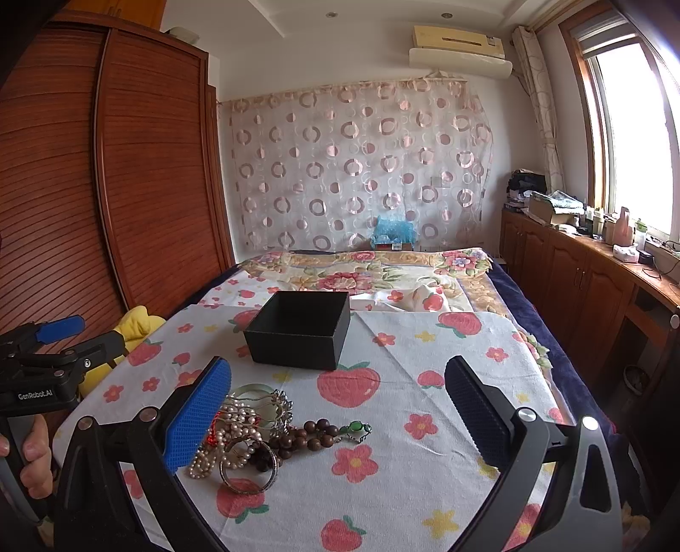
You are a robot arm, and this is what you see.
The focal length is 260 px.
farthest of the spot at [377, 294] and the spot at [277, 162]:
spot at [277, 162]
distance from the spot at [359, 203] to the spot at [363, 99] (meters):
0.91
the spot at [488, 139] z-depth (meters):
1.66
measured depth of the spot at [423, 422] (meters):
0.25
